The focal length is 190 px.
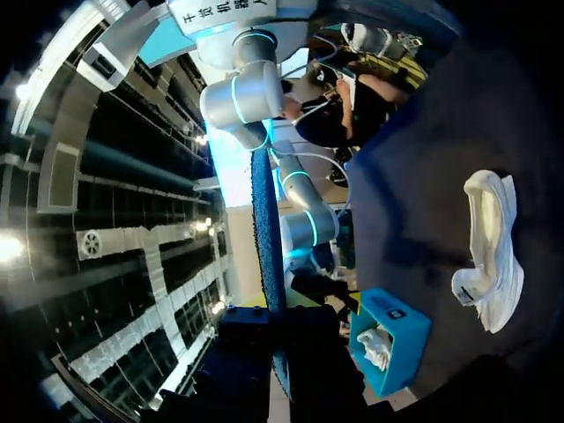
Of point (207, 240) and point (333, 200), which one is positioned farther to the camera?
point (207, 240)

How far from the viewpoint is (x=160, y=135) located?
4234mm

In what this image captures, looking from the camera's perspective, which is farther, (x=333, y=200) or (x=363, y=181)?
(x=333, y=200)

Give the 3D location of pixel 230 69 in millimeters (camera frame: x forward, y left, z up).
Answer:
(422, 152, 446)

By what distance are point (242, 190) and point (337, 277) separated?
138.3cm

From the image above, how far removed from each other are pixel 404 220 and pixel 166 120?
603.5 cm

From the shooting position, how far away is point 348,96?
1042 millimetres

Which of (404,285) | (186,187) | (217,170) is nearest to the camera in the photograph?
(404,285)

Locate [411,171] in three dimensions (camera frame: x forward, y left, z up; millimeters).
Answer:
(447, -391, 133)

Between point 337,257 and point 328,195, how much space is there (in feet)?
2.583

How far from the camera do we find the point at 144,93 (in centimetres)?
277.2

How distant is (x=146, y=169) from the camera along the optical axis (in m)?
3.634

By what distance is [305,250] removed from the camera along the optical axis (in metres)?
0.476

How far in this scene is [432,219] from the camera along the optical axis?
373mm

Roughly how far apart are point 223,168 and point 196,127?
5307mm

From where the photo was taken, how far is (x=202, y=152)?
250.90 inches

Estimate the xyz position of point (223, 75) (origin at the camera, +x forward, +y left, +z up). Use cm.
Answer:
(243.4, 98.4, 242.4)

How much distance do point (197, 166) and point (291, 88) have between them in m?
5.475

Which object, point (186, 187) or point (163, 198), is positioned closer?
point (163, 198)

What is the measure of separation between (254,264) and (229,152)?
1529 mm

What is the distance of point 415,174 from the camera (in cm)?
42.7

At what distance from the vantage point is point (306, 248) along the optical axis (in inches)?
18.75

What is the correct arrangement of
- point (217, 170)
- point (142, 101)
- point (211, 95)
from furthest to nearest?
point (142, 101) > point (217, 170) > point (211, 95)
